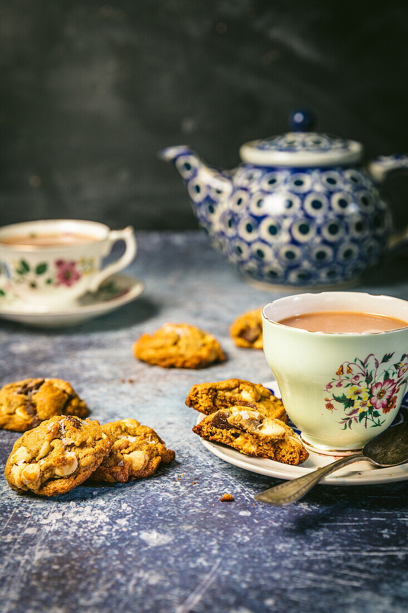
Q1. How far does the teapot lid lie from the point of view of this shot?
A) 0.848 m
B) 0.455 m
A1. A

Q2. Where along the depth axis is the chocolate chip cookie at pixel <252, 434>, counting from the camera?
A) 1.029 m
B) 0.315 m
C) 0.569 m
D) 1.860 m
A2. C

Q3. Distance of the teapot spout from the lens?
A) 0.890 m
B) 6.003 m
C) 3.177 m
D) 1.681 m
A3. A

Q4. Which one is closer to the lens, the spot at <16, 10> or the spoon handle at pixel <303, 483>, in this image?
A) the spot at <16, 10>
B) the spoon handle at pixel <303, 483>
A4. B

